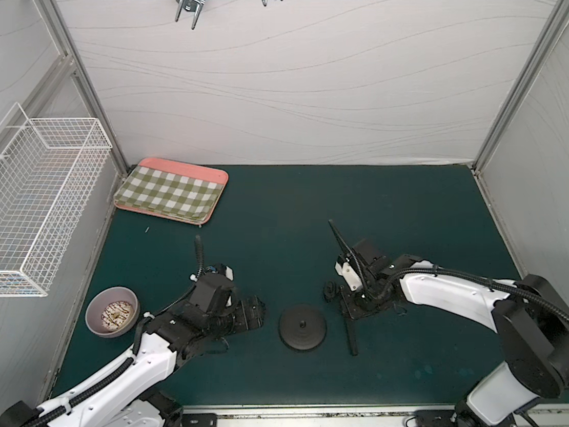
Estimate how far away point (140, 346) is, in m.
0.549
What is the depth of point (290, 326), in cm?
88.5
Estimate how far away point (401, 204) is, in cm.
114.4
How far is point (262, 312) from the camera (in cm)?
81.3
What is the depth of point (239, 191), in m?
1.180
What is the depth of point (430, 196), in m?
1.195
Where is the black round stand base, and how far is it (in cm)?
(299, 328), 88.2 cm
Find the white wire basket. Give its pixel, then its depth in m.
(8, 221), 0.702 m
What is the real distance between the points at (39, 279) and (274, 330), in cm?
50.5
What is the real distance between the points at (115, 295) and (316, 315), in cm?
48.1
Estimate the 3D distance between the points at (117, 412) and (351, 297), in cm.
49.0
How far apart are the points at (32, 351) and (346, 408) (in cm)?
69.3
